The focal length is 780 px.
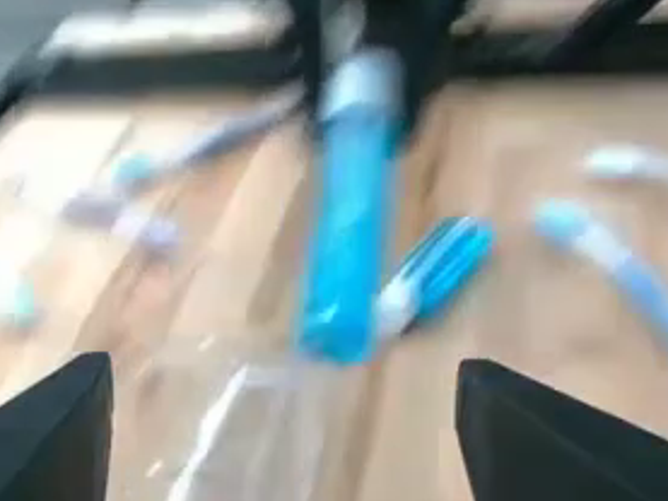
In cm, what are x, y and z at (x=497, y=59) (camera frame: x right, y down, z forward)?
(12.5, -15.0, 63.6)

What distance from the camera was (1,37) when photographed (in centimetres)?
342.7

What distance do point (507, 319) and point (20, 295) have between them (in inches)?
12.15

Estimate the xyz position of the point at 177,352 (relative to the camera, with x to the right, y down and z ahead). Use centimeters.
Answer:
(-9.2, 5.9, 44.5)

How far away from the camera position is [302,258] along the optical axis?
500 millimetres

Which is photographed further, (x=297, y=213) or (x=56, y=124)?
(x=56, y=124)

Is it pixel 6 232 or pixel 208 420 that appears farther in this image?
pixel 6 232

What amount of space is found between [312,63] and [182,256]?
0.979 ft

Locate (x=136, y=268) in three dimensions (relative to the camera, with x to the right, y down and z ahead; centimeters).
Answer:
(-13.3, 1.2, 50.9)

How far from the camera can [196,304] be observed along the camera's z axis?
18.71 inches

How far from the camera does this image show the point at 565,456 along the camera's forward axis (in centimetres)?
8.3

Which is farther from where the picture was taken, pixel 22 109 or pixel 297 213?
pixel 22 109

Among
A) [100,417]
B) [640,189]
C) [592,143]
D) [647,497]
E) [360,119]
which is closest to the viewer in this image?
[647,497]

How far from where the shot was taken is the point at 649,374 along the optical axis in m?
0.402

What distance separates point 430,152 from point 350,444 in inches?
10.17

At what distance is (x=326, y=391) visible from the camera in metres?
0.411

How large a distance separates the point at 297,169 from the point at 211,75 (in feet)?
0.566

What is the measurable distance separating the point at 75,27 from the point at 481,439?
834mm

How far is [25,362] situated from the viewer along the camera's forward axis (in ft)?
1.481

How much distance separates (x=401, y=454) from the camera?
1.241ft

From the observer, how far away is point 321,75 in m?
0.237

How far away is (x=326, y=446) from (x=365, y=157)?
20.2cm

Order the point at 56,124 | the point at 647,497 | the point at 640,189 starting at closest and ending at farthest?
1. the point at 647,497
2. the point at 640,189
3. the point at 56,124
